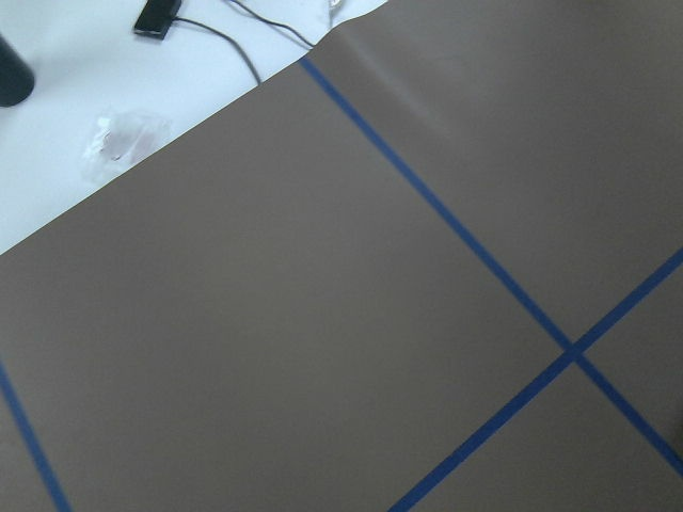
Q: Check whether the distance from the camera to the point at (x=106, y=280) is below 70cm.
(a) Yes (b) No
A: (a)
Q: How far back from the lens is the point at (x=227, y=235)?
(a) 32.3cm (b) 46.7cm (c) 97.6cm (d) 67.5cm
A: (b)
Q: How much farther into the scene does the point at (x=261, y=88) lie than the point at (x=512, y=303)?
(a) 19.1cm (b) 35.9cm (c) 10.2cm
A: (c)
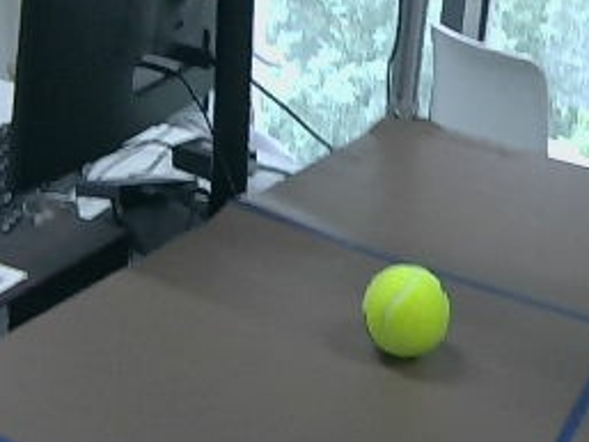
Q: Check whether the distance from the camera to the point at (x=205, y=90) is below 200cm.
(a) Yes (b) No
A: (a)
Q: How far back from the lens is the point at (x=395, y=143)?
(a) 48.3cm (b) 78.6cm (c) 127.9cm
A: (c)
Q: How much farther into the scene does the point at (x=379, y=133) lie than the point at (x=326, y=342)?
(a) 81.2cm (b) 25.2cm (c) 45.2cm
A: (c)
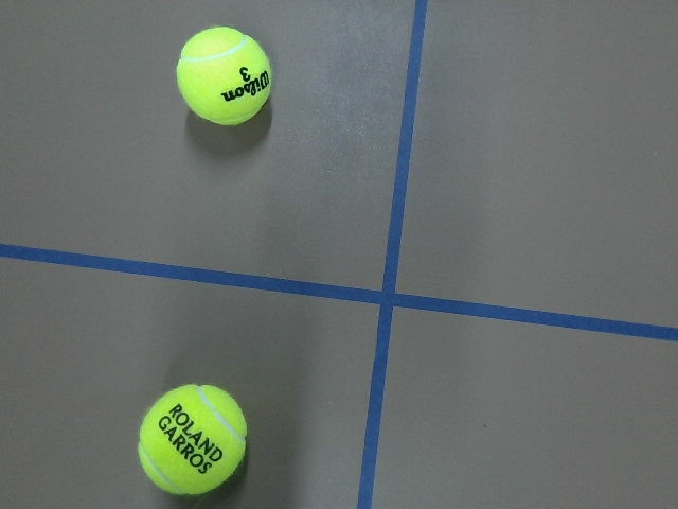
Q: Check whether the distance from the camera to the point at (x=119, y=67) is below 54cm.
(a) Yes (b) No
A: (a)
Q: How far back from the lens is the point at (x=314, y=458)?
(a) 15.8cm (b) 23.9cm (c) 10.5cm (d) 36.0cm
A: (d)
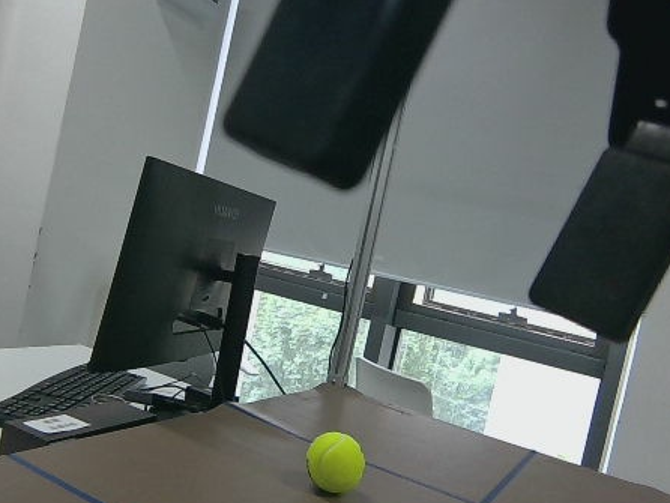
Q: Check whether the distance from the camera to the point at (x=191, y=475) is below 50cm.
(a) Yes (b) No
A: (b)
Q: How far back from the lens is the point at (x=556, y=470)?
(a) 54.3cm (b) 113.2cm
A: (b)
